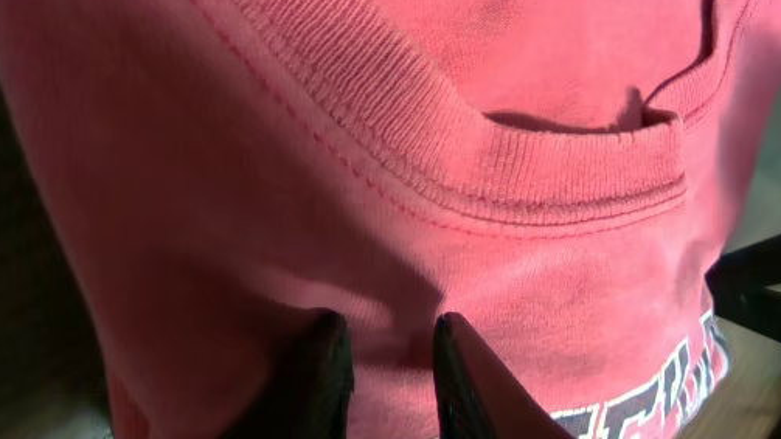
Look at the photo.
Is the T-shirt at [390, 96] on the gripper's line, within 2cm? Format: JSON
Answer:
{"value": false}
